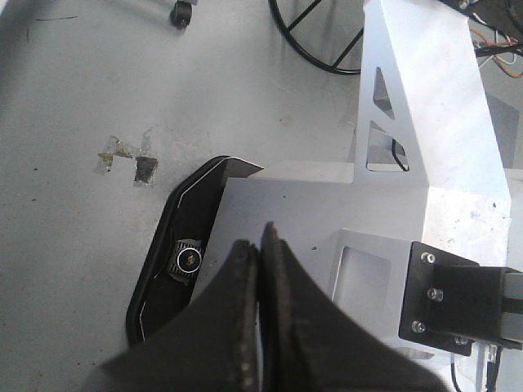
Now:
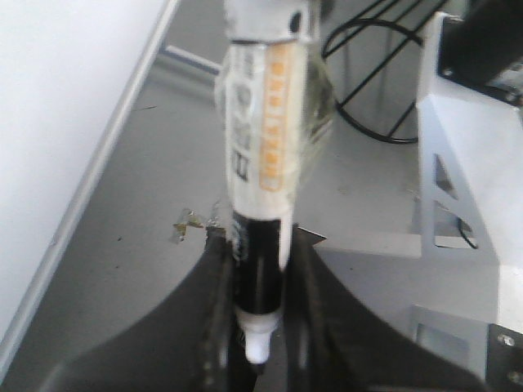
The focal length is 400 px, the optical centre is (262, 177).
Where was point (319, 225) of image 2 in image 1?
[258, 156]
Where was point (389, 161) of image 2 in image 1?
[332, 92]
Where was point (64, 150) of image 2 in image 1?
out of view
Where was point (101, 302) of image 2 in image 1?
[18, 234]
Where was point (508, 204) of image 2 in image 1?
[443, 124]
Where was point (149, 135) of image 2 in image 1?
[68, 51]
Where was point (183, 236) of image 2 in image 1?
[110, 166]
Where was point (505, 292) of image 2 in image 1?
[432, 214]
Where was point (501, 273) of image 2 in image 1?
[429, 194]
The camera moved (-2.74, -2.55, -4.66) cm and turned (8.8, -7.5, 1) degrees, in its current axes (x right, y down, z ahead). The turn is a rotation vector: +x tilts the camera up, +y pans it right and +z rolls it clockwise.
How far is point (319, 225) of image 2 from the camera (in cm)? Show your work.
In image 1: (258, 156)
Lens distortion: small
With the camera's turn undone = (258, 156) rotated by (-8.8, 7.5, -1) degrees = (311, 217)
Shift in x = 311 - 319 = -8 px, too small to triangulate
Depth by eye ~ 112.3 cm
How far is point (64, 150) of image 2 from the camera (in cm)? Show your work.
In image 1: out of view, so can't triangulate
Depth by eye ~ 34.4 cm
